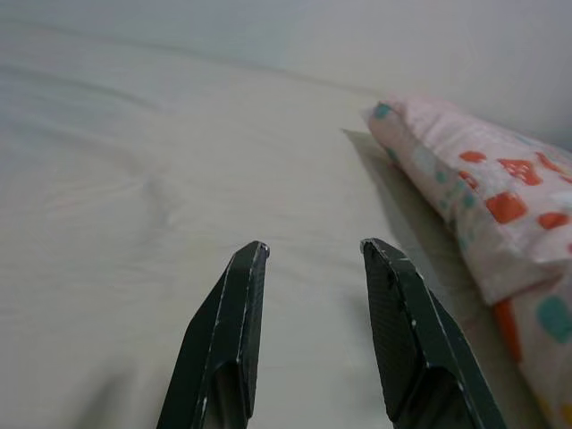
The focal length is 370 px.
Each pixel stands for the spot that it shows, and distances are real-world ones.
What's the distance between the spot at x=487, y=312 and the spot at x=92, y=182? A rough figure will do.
39 cm

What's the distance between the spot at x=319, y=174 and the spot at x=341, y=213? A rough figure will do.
8 cm

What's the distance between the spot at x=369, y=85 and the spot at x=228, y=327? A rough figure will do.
87 cm

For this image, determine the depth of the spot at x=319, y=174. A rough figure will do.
46 cm

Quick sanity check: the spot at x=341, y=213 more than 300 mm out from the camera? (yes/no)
Yes

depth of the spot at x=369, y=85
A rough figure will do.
86 cm

